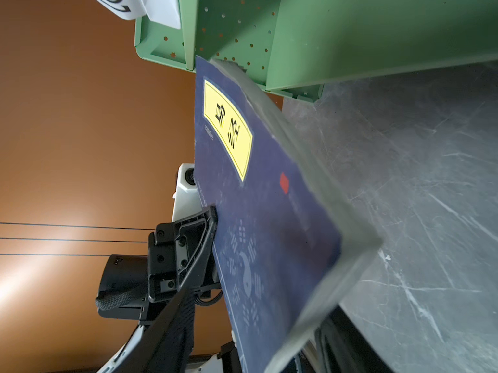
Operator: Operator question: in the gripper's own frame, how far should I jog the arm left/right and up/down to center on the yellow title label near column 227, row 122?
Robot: Left: 1.3cm and up: 5.3cm
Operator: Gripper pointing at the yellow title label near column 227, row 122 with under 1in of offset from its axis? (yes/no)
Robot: No
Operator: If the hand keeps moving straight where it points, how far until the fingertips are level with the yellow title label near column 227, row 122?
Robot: ~7.1cm
